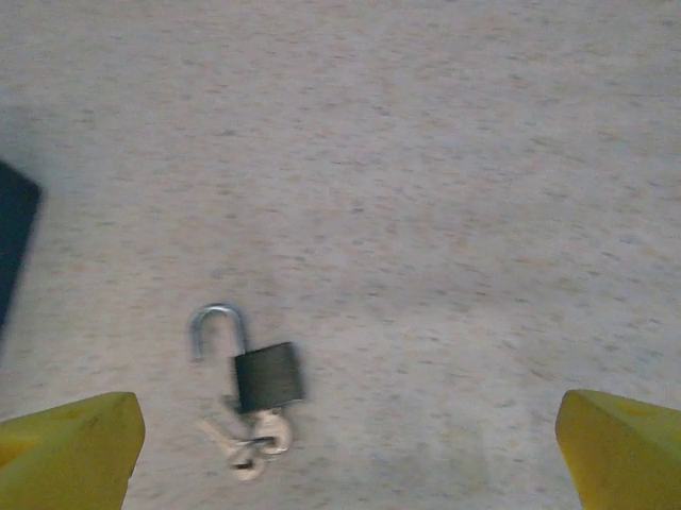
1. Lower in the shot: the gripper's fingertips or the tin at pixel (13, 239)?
the gripper's fingertips
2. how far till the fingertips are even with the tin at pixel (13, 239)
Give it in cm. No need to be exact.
15 cm
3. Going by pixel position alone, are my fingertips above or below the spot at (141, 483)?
above
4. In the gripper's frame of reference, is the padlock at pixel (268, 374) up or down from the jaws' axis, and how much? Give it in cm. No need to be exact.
6 cm down
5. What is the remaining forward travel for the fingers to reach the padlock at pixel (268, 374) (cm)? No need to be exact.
9 cm
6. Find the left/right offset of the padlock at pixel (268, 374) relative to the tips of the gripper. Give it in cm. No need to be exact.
4 cm left
